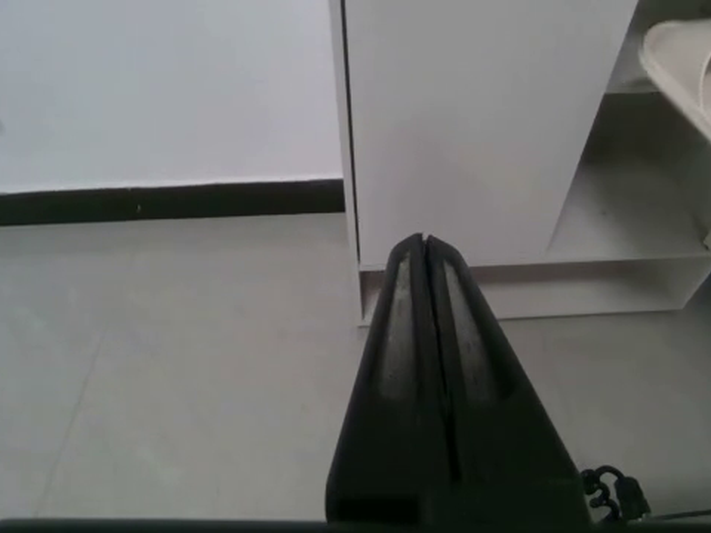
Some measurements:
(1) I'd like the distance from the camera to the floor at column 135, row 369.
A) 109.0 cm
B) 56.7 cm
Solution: B
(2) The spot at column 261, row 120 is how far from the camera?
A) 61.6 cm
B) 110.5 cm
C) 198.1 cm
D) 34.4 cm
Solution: A
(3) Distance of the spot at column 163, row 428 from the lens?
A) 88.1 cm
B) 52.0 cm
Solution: B
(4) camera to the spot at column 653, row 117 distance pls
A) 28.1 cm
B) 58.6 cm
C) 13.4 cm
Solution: B
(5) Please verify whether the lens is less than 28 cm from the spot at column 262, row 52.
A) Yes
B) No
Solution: B
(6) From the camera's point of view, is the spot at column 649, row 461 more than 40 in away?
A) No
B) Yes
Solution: A
